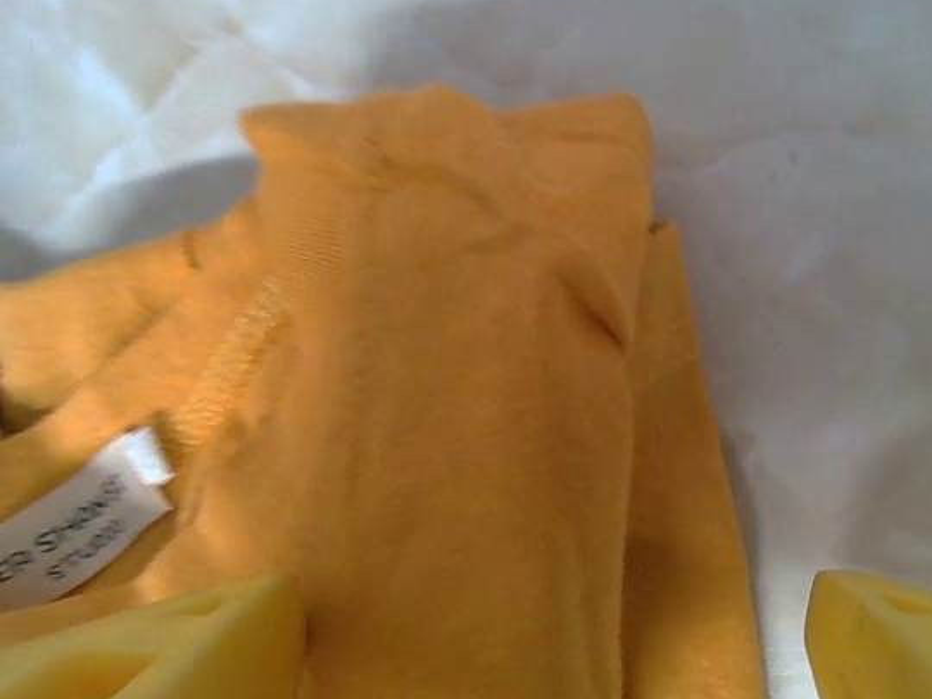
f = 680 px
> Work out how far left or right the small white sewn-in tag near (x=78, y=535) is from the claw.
8.6 cm left
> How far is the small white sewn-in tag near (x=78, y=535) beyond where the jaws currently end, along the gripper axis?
approximately 2.6 cm
